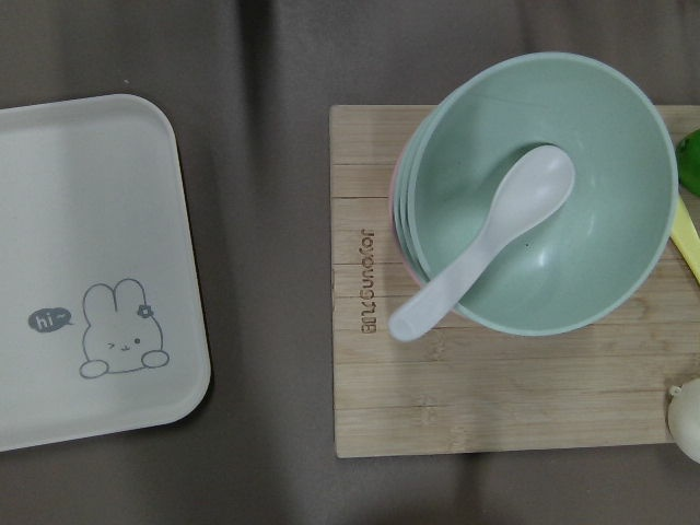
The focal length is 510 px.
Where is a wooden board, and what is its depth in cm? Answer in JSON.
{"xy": [465, 388], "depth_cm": 34.4}
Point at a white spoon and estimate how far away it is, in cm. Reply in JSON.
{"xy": [533, 190], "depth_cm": 28.1}
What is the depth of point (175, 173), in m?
0.346
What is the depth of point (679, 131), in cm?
35.6
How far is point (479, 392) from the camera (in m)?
0.345
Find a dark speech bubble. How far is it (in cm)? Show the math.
Position in the image: (47, 319)
Endpoints: (28, 322), (70, 318)
Span in the image = sqrt((70 - 28)^2 + (322 - 318)^2) = 42 px
True span ≈ 2.8 cm
Distance from the camera = focal length * true span / span in the image = 510 * 2.8 / 42 = 34.0 cm
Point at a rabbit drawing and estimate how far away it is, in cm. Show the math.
Position in the image: (123, 338)
Endpoints: (112, 288), (125, 372)
Span in the image = sqrt((125 - 112)^2 + (372 - 288)^2) = 85 px
True span ≈ 5.8 cm
Distance from the camera = focal length * true span / span in the image = 510 * 5.8 / 85 = 34.8 cm
